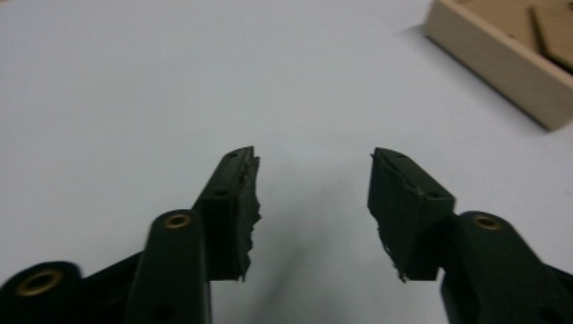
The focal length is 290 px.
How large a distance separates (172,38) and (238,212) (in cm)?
20.1

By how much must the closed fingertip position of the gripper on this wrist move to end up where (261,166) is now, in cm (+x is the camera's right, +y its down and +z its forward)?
(-2.4, 0.0, 5.0)

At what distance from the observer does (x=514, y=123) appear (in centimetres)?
18.6

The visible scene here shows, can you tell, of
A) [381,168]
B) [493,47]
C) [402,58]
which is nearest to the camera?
[381,168]

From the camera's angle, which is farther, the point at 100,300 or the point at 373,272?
the point at 373,272

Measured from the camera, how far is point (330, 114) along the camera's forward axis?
186mm

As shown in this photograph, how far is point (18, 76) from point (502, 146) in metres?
0.317

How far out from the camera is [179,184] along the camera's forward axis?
15.5 centimetres

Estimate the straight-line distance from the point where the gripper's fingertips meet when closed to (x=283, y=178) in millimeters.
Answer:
48

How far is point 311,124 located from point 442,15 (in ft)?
0.446

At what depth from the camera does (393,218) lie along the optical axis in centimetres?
8.6

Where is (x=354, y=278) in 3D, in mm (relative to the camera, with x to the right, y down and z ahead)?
(30, 52, 130)

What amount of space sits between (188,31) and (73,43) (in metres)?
0.085

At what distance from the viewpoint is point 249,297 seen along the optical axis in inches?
4.89

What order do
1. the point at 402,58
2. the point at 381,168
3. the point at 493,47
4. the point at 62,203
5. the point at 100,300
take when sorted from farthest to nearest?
the point at 402,58
the point at 493,47
the point at 62,203
the point at 381,168
the point at 100,300

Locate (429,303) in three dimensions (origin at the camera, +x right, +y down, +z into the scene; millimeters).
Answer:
(61, 60, 125)

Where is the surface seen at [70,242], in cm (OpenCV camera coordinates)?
(-10.1, 3.7, 13.6)

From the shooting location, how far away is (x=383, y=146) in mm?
173

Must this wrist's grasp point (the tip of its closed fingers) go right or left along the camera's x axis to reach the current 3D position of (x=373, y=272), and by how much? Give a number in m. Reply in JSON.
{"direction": "right", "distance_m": 0.029}

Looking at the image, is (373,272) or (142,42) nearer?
(373,272)

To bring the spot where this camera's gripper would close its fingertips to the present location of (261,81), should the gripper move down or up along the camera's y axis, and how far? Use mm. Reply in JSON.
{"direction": "up", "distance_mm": 57}

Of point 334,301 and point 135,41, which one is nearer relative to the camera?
point 334,301

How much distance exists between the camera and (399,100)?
19.5 centimetres

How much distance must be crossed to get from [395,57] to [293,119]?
10.1 cm

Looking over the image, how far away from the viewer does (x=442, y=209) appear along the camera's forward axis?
0.235 feet

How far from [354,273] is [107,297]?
3.93 inches

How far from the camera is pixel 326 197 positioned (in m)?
0.152
